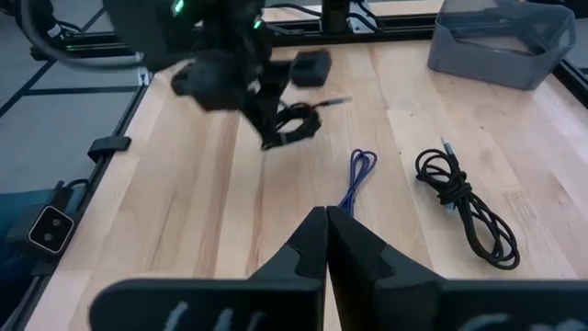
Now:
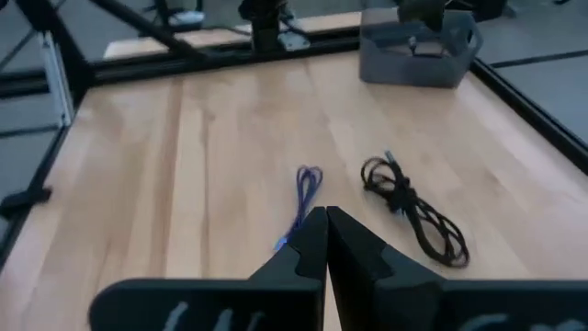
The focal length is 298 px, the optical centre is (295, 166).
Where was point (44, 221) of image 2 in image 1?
[123, 167]
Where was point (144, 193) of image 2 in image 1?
[208, 154]
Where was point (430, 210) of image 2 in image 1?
[483, 207]
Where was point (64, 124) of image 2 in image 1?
[144, 83]
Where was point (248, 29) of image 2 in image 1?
[319, 10]
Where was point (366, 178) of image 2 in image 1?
[419, 168]
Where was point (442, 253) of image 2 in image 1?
[490, 252]
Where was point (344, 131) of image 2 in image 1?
[404, 119]
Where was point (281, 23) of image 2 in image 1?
[352, 5]
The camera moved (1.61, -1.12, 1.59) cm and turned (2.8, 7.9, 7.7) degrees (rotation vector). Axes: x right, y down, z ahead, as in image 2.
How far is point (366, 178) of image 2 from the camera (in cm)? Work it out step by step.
Same point in image 1: (419, 168)
Lens distortion: small
Corrected for the turn = (419, 168) rotated by (-2.8, -7.9, -7.7) degrees = (373, 169)
Shift in y = 169 - 178 = -9 px, too small to triangulate
Estimated depth: about 38.4 cm
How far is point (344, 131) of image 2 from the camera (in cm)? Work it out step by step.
Same point in image 1: (404, 119)
Lens distortion: small
Corrected for the turn = (404, 119) rotated by (-2.8, -7.9, -7.7) degrees = (353, 124)
Shift in x = 353 - 344 = 9 px, too small to triangulate
Estimated depth: about 44.6 cm
